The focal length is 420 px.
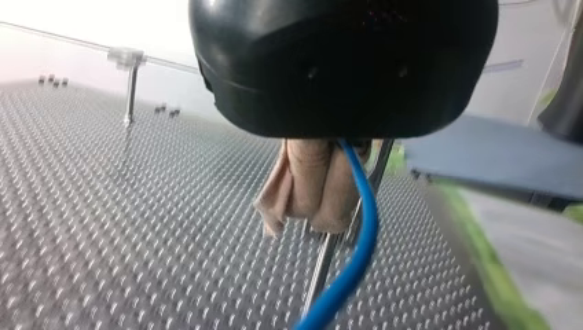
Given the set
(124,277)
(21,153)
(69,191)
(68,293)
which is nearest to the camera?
(68,293)

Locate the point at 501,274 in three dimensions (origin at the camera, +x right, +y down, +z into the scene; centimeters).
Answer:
(24.0, 11.3, 49.1)

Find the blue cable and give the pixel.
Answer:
(369,222)

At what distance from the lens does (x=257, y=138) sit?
81.8cm

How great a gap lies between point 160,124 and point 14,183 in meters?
0.344

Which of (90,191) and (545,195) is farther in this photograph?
(545,195)

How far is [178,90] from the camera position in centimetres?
130.2

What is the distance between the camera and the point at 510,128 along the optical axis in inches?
47.71

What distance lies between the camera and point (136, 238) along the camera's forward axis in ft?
1.248

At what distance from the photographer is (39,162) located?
483mm

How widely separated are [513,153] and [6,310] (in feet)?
3.437

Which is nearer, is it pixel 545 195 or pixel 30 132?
pixel 30 132

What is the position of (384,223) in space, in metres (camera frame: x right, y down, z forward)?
(0.116, 0.060, 0.551)

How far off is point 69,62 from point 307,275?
1.244 metres

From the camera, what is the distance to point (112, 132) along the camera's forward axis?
2.107 ft

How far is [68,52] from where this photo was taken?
129.3 cm

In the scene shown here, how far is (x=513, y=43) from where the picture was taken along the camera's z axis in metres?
1.360

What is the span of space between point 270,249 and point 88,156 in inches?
11.13
